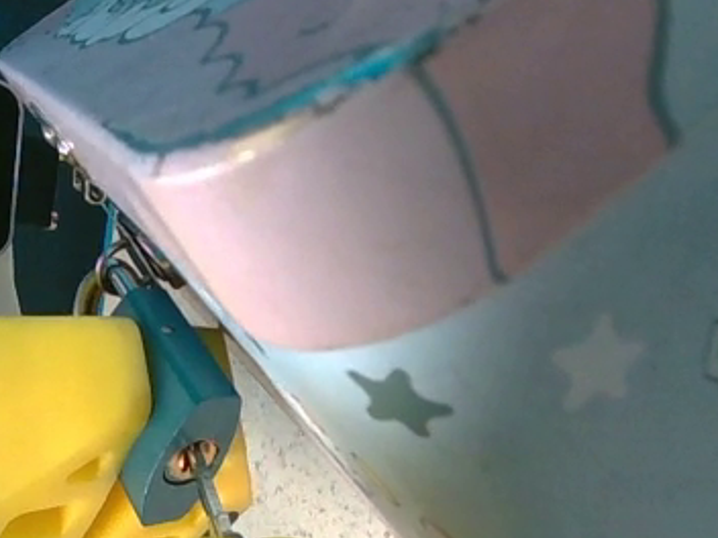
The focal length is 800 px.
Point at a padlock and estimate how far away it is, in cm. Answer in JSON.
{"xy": [194, 398], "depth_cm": 10.3}
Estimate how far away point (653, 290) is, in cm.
6.1
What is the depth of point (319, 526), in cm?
31.8
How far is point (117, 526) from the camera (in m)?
0.120
